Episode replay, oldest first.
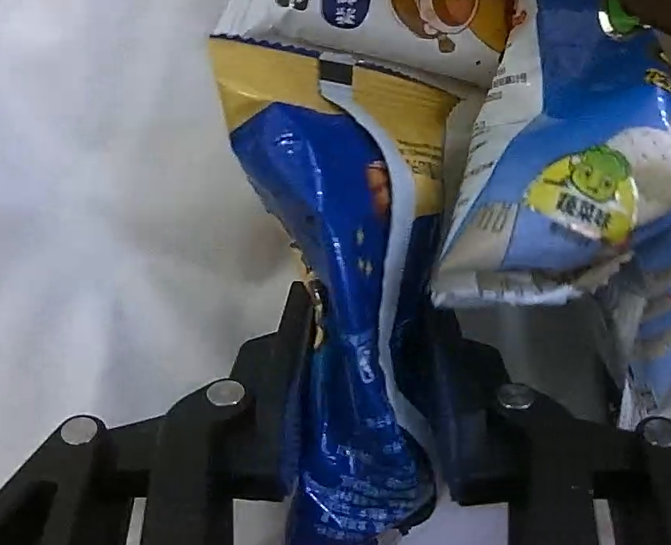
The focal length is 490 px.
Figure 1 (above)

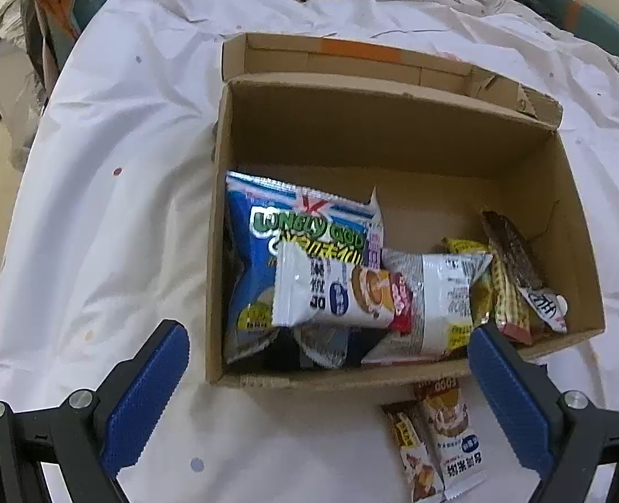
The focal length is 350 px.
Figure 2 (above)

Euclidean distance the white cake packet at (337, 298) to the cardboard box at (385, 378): 5.0 centimeters.
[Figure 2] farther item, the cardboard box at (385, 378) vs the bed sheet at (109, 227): The bed sheet.
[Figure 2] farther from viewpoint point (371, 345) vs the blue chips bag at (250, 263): Point (371, 345).
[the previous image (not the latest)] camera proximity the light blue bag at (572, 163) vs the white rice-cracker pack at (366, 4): The light blue bag.
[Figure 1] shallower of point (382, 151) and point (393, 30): Point (382, 151).
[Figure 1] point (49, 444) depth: 6.9 centimeters.
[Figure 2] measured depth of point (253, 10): 57.9 centimeters.
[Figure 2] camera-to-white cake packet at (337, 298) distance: 17.9 centimeters.
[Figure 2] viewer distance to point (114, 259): 27.9 centimeters.
